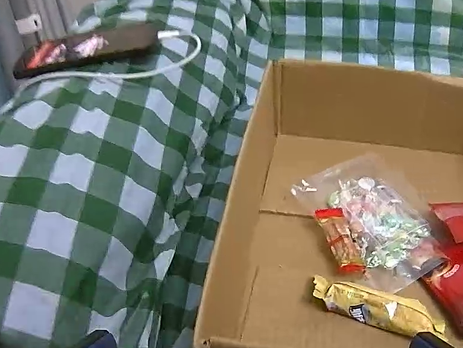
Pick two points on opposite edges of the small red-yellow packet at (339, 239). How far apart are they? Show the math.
Physical size ≈ 6.6 cm
Edges: (325, 208), (355, 273)
Apparent size = √((355 − 325)² + (273 − 208)²) = 72 px
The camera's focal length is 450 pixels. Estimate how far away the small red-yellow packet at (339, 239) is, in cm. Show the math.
Depth = focal length × physical size / apparent size = 450 × 6.6 / 72 = 41.2 cm
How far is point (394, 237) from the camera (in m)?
0.40
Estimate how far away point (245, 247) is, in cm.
37.4
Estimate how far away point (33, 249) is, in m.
0.27
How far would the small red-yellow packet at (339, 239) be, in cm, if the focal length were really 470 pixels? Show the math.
Depth = focal length × physical size / apparent size = 470 × 6.6 / 72 = 43.1 cm
